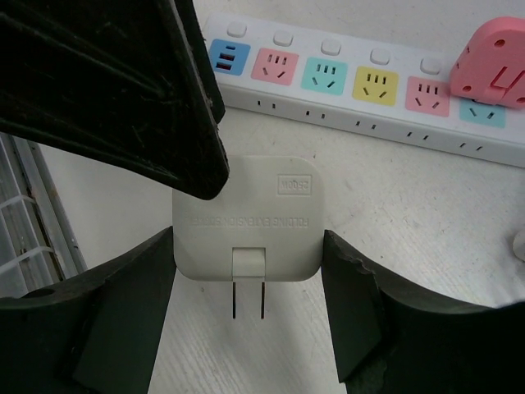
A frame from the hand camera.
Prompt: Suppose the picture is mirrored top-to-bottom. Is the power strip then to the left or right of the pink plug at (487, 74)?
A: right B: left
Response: B

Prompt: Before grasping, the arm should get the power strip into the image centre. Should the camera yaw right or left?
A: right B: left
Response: A

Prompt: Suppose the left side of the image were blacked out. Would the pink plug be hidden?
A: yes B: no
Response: B

